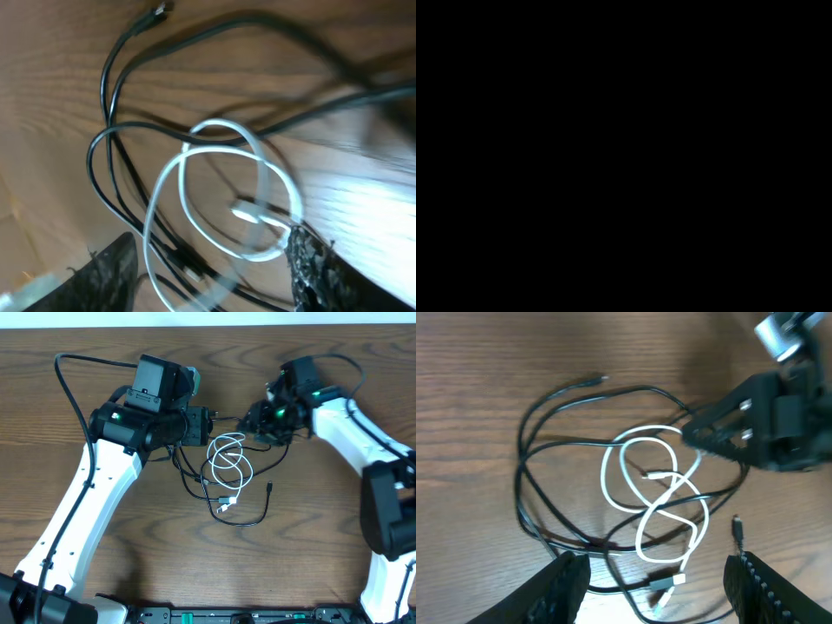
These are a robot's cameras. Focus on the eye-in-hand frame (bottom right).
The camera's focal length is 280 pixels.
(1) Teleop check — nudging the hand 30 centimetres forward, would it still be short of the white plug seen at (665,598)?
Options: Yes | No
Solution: No
